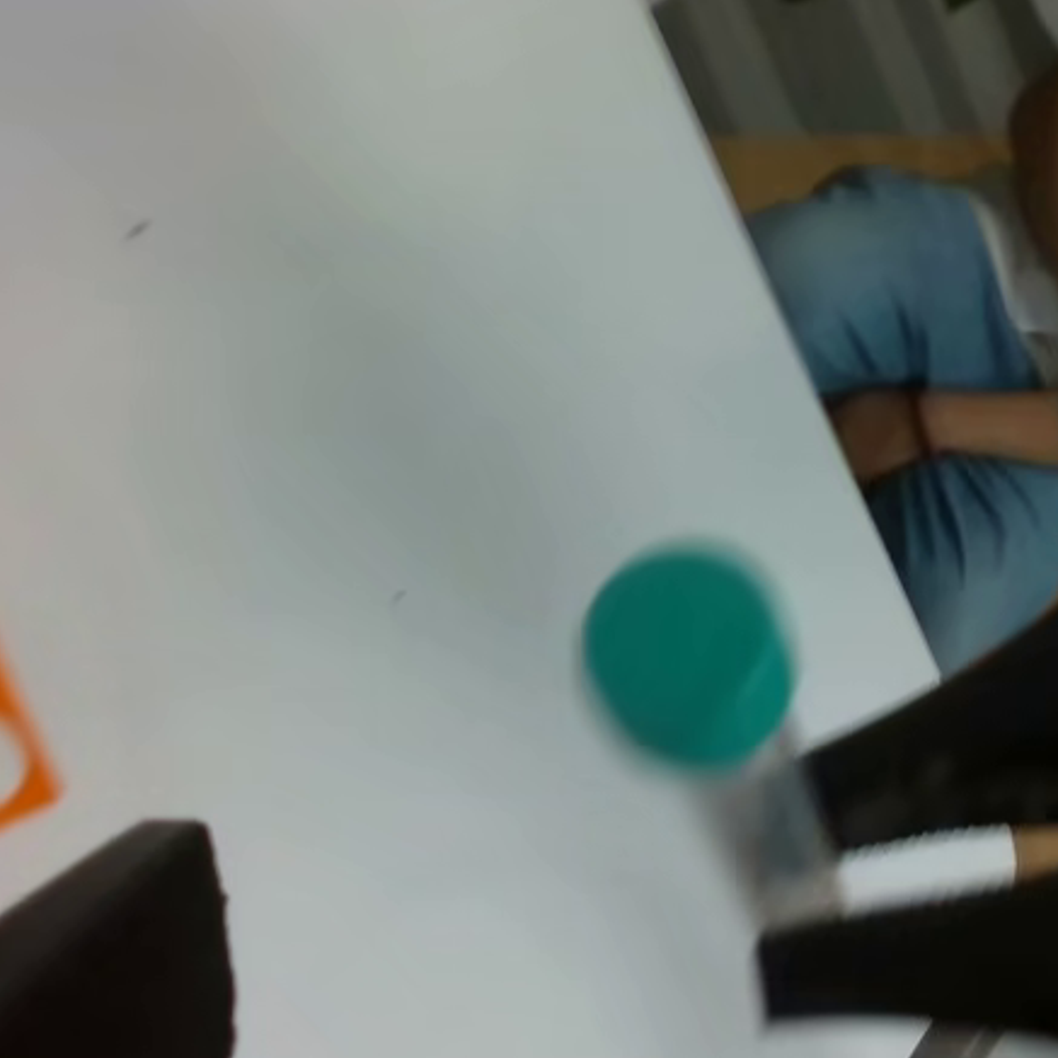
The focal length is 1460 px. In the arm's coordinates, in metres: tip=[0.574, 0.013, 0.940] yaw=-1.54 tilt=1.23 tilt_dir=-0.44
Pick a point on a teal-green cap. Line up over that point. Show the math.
Teal-green cap: pixel (691, 667)
Where the gripper would land: left of the picture
Gap right in the picture ≈ -0.005 m (measured parallel to the ground, though from here the point appears right of the landing spot)
Gap up in the picture ≈ 0.023 m
Picture right, in the arm's axes = (cos(yaw), sin(yaw)) = (cos(-1.54), sin(-1.54)) = (0.031, -1.000)
Picture up, in the arm's axes = (-sin(yaw), cos(yaw)) = (1.000, 0.031)
Move = gap right × picture right + gap up × picture up = -0.005 × (0.031, -1.000) + 0.023 × (1.000, 0.031) = (0.023, 0.006) m
Target = tip + move = (0.574, 0.013) + (0.023, 0.006) = (0.597, 0.019) m
Length of the move = √(0.023² + 0.006²) = 0.024 m
Lined up already (within 0.02 m)? 0.024 ≥ 0.02, so no
